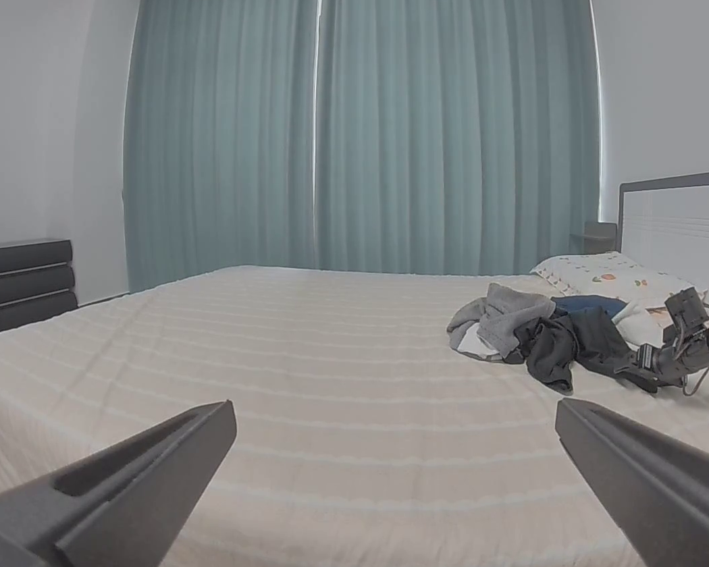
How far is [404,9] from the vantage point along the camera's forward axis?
5.532 ft

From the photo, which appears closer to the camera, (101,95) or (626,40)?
(626,40)

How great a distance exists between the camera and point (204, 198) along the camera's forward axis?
7.458ft

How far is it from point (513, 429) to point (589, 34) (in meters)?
2.224

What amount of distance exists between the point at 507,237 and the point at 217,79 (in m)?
2.154

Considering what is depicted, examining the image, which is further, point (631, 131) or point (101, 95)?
point (101, 95)

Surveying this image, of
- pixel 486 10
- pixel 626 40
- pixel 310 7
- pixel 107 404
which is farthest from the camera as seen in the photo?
pixel 310 7

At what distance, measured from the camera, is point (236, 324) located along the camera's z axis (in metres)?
0.961

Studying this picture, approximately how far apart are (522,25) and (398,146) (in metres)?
1.058

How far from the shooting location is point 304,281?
5.041ft

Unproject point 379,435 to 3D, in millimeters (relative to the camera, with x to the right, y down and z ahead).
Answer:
(32, 221, 493)

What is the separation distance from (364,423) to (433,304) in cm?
70.8

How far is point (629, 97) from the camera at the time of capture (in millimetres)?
1200

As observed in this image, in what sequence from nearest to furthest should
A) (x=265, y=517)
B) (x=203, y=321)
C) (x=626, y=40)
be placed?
(x=265, y=517) < (x=203, y=321) < (x=626, y=40)

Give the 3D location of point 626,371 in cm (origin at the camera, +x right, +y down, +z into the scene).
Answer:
(48.8, 17.7, 52.3)

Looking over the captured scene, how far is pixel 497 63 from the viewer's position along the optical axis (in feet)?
5.373

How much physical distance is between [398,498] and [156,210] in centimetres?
263.9

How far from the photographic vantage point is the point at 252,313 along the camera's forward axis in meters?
1.053

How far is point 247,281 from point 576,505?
141.4cm

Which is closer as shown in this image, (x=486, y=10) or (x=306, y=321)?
(x=306, y=321)

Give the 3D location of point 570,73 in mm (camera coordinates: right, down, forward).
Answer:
(1226, -1186, 1544)

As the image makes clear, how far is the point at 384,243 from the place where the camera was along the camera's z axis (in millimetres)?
2035

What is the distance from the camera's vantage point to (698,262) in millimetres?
823
